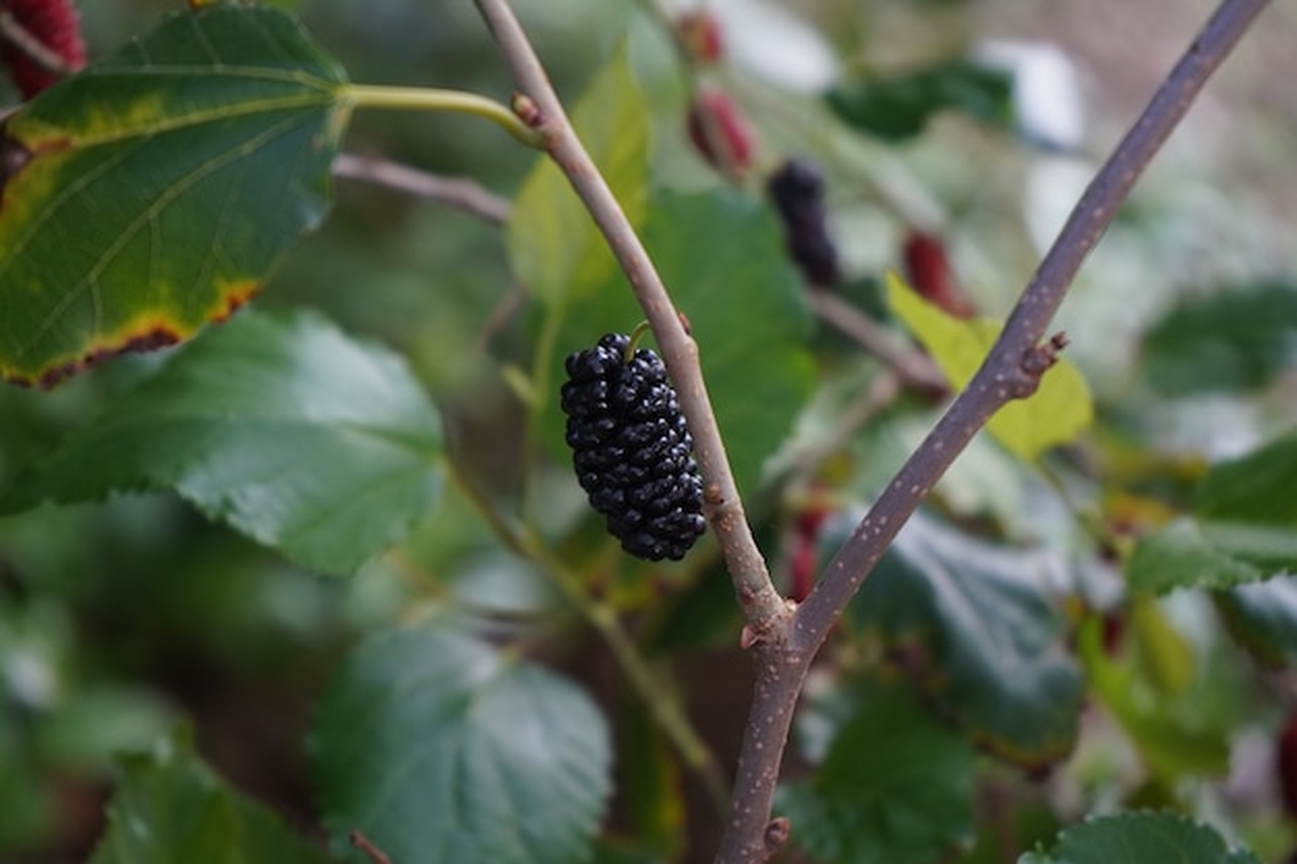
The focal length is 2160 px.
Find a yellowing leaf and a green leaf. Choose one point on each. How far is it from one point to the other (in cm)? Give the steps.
Yellowing leaf: at (970, 353), depth ≈ 27.6 cm
Green leaf: at (722, 318), depth ≈ 29.5 cm
Offset in the image plane ≈ 3.2 cm
Depth offset = 29.5 - 27.6 = 1.9 cm
Distance = sqrt(offset in the image plane^2 + depth offset^2) = sqrt(3.2^2 + 1.9^2) = 3.7 cm
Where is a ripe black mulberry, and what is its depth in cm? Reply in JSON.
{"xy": [632, 448], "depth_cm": 22.9}
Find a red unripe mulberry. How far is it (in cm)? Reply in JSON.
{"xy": [935, 274], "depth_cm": 38.0}
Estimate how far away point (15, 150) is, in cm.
24.7
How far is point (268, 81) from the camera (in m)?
0.247
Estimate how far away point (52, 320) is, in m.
0.245
